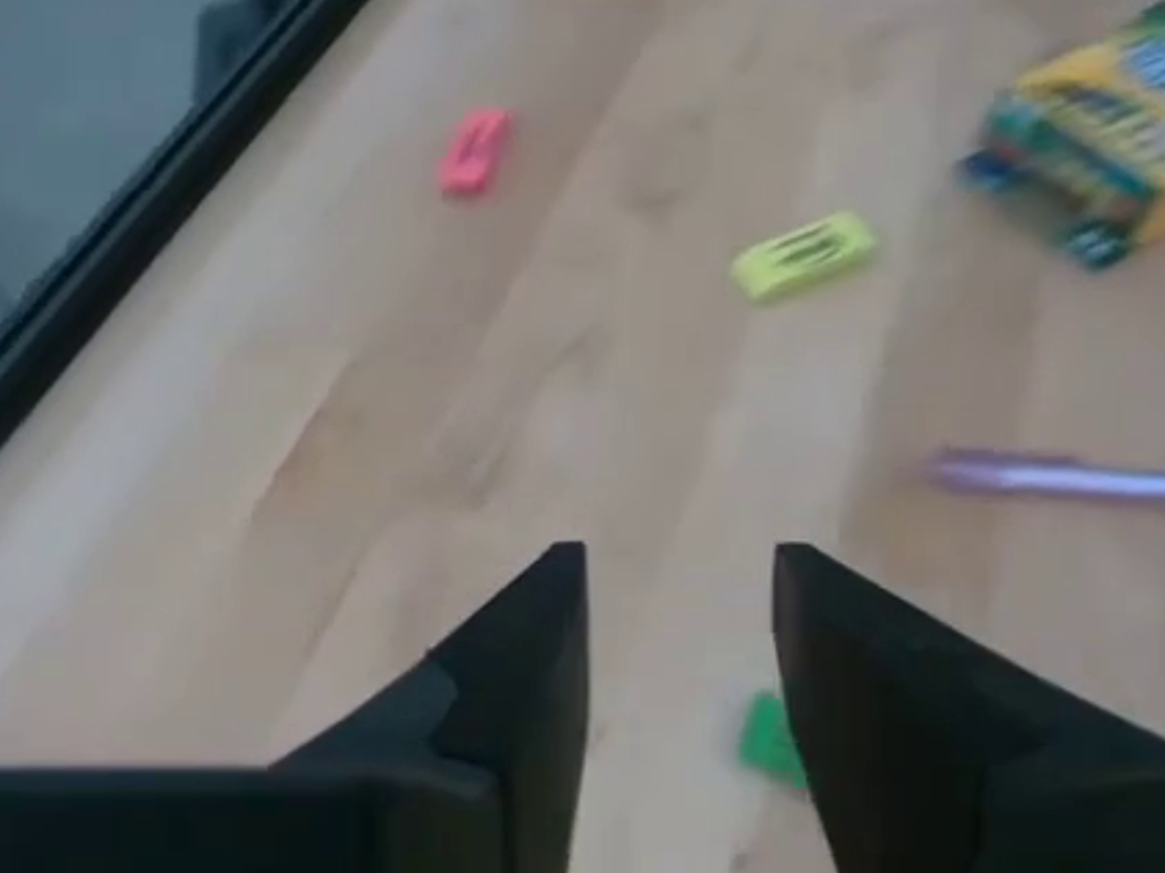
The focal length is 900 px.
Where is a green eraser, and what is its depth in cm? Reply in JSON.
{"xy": [768, 736], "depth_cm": 23.9}
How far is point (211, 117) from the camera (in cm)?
40.4
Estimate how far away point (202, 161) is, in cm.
39.8
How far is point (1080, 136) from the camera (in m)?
0.313
